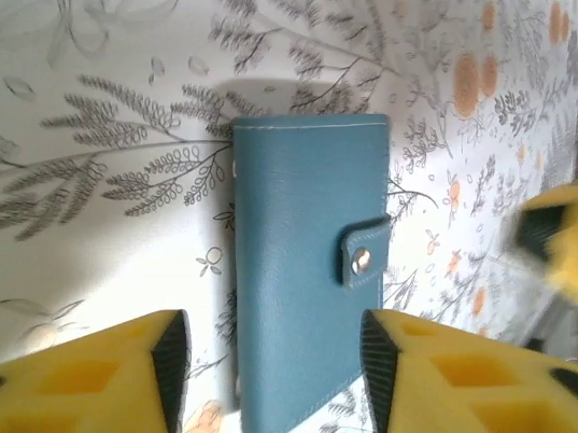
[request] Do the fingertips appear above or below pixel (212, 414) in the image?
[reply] The fingertips appear above pixel (212, 414) in the image.
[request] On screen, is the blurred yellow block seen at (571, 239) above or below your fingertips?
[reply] The blurred yellow block seen at (571, 239) appears above the fingertips in the picture.
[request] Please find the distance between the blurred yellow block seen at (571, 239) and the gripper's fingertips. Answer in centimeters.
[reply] The blurred yellow block seen at (571, 239) is 10.3 cm away.
